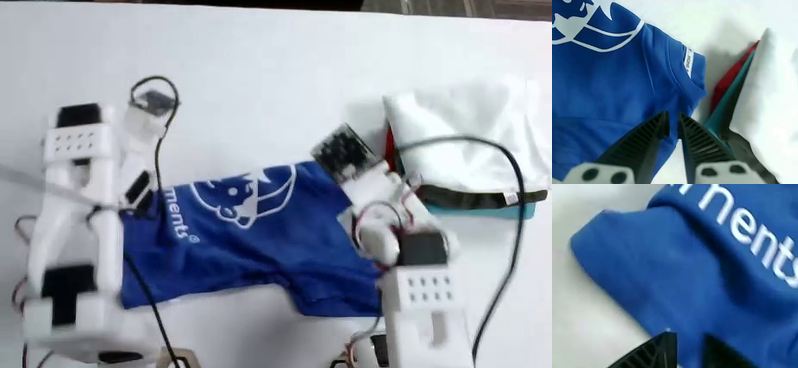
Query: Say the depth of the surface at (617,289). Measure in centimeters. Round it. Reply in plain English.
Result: 17cm.
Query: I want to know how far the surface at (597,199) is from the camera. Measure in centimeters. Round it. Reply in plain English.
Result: Somewhere near 16cm.
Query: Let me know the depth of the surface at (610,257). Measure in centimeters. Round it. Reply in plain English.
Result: Maybe 16cm.
